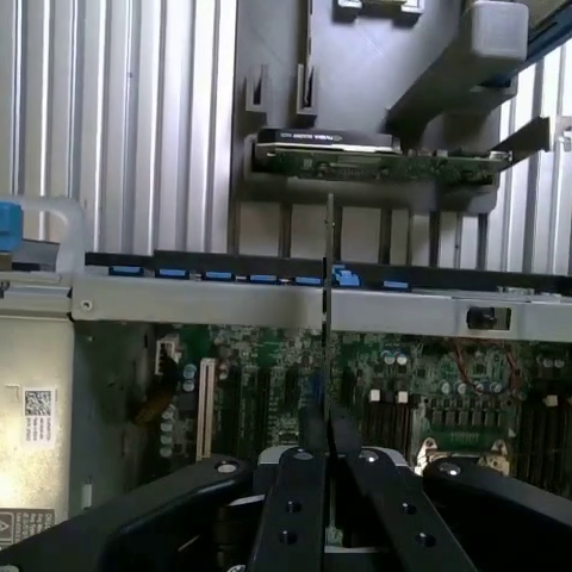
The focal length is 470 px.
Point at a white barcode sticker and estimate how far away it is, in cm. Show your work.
Position in the image: (38, 399)
Endpoints: (39, 389), (39, 445)
Size in pixels = 445 - 389 = 56 px
Physical size: about 2.4 cm
Depth = focal length * physical size / size in pixels = 470 * 2.4 / 56 = 20.1 cm
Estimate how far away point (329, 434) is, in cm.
13.5
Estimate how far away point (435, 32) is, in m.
0.359
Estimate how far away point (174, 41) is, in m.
0.350
